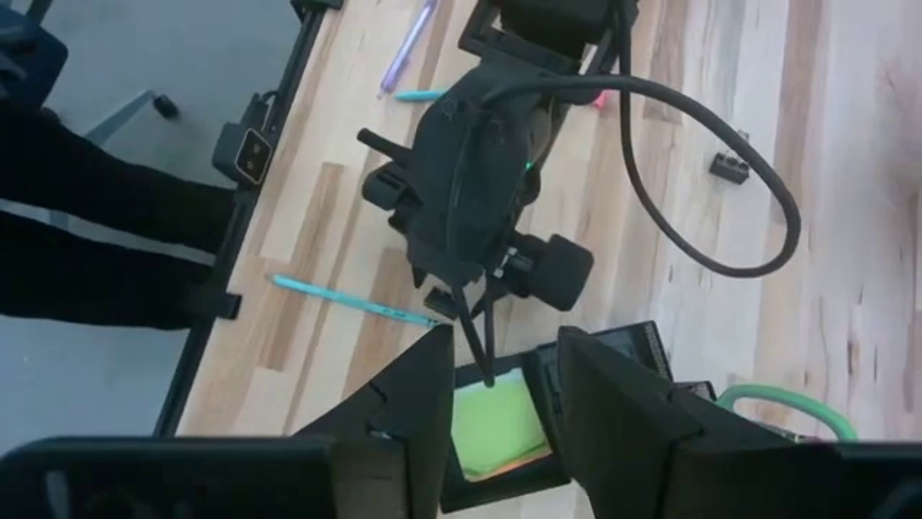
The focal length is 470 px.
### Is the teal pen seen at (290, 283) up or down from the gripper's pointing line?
down

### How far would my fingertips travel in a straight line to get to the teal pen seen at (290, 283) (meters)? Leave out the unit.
0.385

